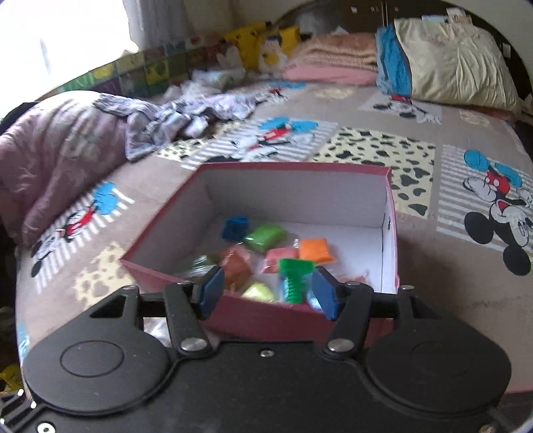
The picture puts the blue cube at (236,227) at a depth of 35.8 centimetres.
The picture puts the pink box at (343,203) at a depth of 32.8 centimetres.
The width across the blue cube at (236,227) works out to 3.3 centimetres.
